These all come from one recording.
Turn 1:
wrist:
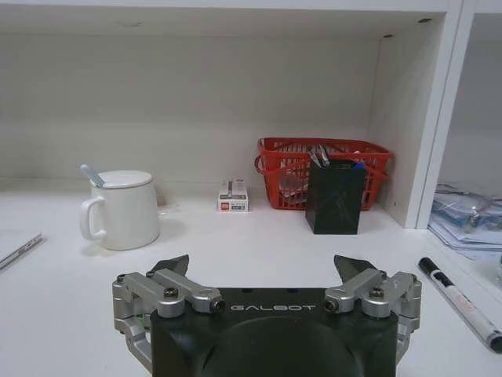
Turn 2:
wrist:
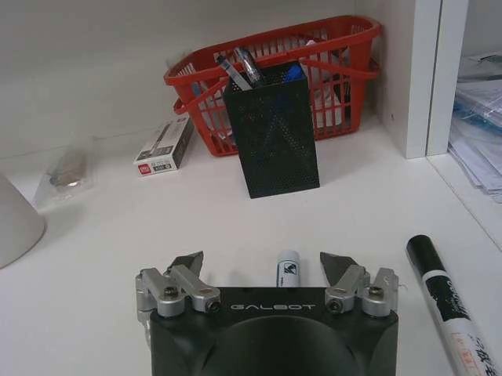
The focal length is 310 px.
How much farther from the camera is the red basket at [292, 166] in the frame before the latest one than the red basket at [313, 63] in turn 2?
0.235 metres

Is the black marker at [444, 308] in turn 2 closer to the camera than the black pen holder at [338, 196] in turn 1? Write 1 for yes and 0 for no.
1

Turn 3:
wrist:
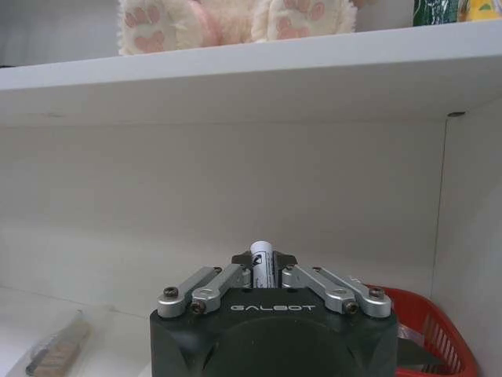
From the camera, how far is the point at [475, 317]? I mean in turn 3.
0.258 metres

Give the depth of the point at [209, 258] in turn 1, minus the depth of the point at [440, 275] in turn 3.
0.064 metres

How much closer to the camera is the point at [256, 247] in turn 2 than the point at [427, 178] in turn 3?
0.113 metres

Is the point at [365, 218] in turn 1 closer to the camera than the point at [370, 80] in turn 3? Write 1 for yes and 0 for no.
0

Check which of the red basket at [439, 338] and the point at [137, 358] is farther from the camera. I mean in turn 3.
the point at [137, 358]

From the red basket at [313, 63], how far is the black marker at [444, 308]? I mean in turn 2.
0.242 metres

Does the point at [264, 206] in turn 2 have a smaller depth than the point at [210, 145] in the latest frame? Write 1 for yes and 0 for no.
1

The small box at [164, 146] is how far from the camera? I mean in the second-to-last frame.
0.423 metres

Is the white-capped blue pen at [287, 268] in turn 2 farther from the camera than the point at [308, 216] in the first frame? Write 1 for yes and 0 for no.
0

